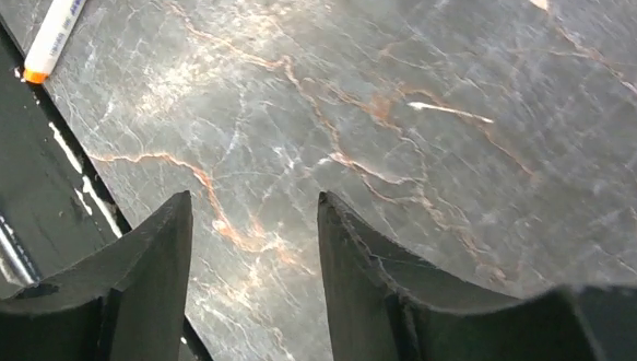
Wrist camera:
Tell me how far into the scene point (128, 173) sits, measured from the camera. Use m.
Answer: 0.227
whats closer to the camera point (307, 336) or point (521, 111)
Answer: point (521, 111)
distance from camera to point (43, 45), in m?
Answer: 0.216
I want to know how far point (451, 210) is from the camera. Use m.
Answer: 0.212
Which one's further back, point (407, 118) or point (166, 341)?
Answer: point (407, 118)
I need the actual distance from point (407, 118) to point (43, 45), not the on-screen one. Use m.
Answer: 0.179
